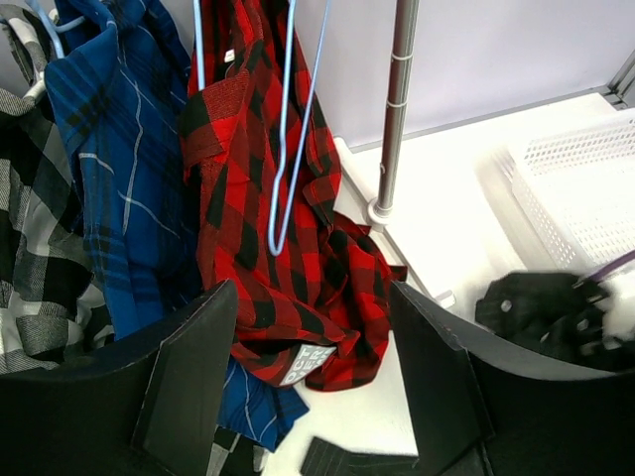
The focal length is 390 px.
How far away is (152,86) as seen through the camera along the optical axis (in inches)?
16.07

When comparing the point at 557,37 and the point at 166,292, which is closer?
the point at 166,292

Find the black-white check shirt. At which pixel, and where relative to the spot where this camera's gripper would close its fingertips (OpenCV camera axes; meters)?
(30, 228), offset (-0.207, -0.029, 0.127)

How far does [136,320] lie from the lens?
0.245 meters

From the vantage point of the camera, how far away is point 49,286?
283mm

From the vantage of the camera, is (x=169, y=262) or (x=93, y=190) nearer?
(x=93, y=190)

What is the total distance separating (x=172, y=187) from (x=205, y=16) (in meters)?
0.148

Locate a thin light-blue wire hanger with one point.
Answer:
(272, 244)

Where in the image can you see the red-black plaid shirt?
(289, 288)

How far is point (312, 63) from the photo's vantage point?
58.8 centimetres

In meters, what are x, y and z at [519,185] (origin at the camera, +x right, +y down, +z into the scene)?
(0.336, -0.094, 0.645)

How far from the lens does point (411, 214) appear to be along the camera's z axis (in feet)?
2.199

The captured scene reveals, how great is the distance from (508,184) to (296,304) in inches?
20.16

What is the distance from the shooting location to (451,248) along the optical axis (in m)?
0.633

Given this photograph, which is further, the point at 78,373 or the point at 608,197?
the point at 608,197

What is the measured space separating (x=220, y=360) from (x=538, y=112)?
34.48 inches

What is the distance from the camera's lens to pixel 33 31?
0.973 feet

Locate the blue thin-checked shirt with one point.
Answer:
(120, 169)

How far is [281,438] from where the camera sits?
0.479 metres

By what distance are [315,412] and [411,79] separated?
0.559m

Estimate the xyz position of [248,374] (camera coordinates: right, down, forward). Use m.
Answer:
(-0.072, 0.135, 0.392)
